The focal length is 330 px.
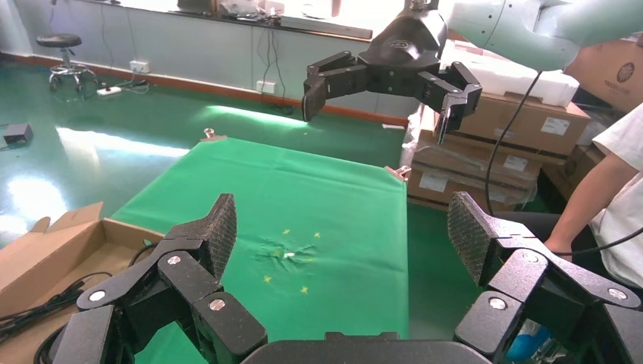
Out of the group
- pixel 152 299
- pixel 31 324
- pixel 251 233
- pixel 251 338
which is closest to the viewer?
pixel 251 338

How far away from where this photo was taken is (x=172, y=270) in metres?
0.099

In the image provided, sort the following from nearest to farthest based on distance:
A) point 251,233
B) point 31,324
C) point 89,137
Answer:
point 31,324 → point 251,233 → point 89,137

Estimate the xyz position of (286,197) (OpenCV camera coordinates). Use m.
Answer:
(-0.081, 0.026, 0.763)

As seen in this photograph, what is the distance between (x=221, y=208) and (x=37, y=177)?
248.2cm

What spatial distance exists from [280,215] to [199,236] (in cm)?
58.9

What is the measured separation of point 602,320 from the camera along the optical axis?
86 millimetres

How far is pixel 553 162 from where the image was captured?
166.2 cm

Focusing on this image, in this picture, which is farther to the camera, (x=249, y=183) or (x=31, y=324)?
(x=249, y=183)

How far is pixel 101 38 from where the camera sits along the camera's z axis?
3.249 meters

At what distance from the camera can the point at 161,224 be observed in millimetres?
649

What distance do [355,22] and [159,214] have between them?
2.722m

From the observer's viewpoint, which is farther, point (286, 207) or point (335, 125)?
point (335, 125)

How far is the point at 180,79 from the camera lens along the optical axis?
330.8 centimetres

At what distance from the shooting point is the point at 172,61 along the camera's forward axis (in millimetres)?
3228

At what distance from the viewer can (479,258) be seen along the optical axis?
0.411ft

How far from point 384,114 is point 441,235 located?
1.645m

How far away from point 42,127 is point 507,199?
3.298 m

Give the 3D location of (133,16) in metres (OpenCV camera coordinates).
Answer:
(-1.768, -1.594, 3.065)

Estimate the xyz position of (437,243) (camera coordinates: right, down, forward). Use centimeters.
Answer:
(62.9, 31.7, 180.7)

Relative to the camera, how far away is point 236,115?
295.2 centimetres

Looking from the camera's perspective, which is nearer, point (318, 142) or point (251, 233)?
point (251, 233)

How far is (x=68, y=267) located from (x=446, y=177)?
69.81 inches
